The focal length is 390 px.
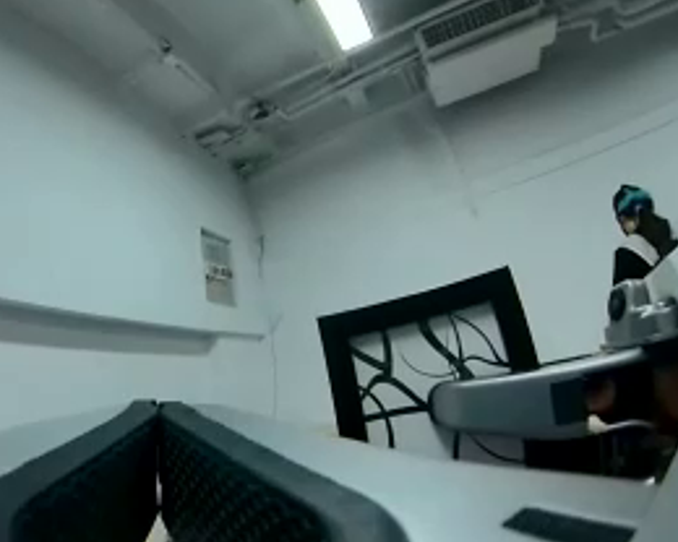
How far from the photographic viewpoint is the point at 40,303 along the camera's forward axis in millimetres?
1190

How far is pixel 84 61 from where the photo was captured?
64.90 inches

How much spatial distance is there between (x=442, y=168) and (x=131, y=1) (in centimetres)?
234.1

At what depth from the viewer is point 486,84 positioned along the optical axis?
272.2cm

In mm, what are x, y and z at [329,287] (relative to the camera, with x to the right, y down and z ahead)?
(-64, 124, 3009)

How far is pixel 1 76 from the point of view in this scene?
109.7 centimetres

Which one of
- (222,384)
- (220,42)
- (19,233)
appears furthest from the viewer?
(222,384)

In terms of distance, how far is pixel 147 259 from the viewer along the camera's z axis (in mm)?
1887

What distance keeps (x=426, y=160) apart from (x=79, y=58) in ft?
8.089

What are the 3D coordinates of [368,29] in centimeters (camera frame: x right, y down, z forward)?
(23.6, -120.9, 190.5)

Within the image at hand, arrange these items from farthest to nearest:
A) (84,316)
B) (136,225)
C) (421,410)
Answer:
(136,225)
(84,316)
(421,410)

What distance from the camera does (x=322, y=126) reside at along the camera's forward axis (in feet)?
10.468

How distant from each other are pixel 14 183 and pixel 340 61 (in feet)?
7.312

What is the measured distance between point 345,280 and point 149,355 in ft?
5.010

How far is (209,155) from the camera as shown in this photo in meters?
2.831

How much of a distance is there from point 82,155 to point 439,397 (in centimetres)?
190.4

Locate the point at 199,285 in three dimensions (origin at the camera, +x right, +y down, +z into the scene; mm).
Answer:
(-833, 103, 2334)

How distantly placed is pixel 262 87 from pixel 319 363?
6.685 feet

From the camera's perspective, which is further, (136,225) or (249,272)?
(249,272)

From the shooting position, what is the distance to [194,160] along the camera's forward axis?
8.458ft

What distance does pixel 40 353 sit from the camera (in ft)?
4.198

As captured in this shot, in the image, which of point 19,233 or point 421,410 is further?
point 19,233

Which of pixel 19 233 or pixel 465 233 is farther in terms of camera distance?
pixel 465 233
